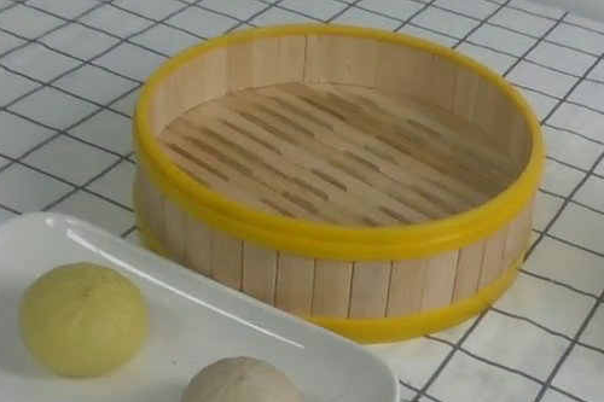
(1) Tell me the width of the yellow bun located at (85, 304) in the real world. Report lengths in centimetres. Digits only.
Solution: 5.6
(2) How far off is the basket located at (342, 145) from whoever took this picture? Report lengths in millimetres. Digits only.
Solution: 641
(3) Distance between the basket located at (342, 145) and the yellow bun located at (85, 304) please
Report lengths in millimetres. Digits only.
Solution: 211
